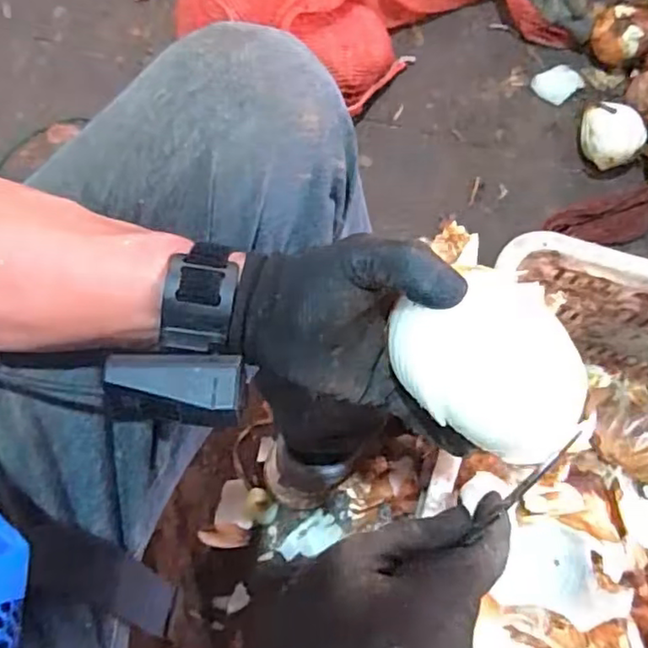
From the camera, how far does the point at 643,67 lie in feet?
2.730

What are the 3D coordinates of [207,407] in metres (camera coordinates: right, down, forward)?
(-0.056, 0.041, 0.311)

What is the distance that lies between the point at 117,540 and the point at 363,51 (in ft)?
2.311

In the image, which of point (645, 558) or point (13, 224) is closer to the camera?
point (13, 224)

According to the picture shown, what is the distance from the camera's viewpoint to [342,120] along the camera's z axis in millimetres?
393

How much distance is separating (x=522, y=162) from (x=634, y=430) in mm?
434

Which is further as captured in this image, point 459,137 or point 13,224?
point 459,137

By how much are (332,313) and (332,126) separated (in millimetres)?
128

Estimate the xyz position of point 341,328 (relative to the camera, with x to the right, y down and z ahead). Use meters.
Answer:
(0.010, 0.002, 0.332)

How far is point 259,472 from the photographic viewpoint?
0.761 m

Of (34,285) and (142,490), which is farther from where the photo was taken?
(142,490)

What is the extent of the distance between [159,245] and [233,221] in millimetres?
49

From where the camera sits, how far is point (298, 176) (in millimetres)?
370

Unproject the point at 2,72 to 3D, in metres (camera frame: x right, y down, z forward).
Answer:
(-0.492, -0.387, 0.969)

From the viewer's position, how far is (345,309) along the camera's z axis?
1.052 feet

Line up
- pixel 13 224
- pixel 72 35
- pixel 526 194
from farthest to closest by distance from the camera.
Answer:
pixel 72 35, pixel 526 194, pixel 13 224

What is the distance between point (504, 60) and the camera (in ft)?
2.940

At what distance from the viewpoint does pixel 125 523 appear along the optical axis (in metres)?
0.390

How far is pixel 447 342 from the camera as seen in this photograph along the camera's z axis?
0.310 m

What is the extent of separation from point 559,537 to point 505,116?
64.0 centimetres

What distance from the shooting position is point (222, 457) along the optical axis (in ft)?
2.517

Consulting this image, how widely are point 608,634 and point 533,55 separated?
31.48 inches

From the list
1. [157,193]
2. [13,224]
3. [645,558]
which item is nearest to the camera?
[13,224]
